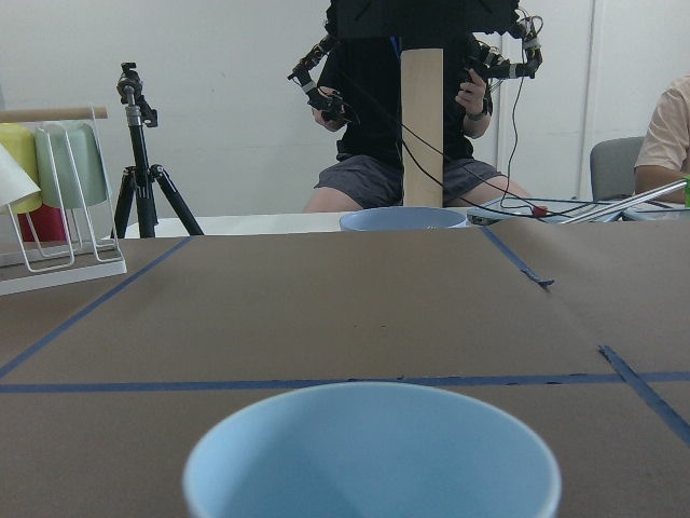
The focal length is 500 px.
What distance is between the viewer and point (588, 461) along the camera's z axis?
22.6 cm

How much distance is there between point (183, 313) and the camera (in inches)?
16.80

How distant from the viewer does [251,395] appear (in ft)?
0.971

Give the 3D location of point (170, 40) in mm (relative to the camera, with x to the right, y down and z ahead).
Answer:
(-813, -1030, 2330)

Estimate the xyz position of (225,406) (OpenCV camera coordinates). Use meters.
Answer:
(-0.068, 0.082, 0.286)

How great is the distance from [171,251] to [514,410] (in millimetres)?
484

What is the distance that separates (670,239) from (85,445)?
0.610 metres

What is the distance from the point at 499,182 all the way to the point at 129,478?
4.536ft

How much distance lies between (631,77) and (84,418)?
9.089 ft

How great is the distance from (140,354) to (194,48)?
7.611 ft

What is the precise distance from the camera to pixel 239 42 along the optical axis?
233.0 cm

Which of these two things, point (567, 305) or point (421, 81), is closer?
point (567, 305)

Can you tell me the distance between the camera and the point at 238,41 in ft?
7.640

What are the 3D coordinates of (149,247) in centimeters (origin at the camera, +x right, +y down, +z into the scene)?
(-25.6, -1.9, 65.4)

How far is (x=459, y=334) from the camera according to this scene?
361 mm

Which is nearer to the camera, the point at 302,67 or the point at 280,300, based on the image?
the point at 280,300

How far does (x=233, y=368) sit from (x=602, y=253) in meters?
0.414

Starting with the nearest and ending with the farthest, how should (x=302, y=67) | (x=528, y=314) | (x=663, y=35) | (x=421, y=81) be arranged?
(x=528, y=314), (x=421, y=81), (x=302, y=67), (x=663, y=35)

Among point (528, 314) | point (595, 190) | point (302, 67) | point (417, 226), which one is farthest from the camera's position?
point (595, 190)

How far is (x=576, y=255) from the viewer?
20.97 inches

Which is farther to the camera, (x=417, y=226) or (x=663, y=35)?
(x=663, y=35)

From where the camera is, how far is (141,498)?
0.218 meters

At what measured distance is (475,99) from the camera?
1424 mm
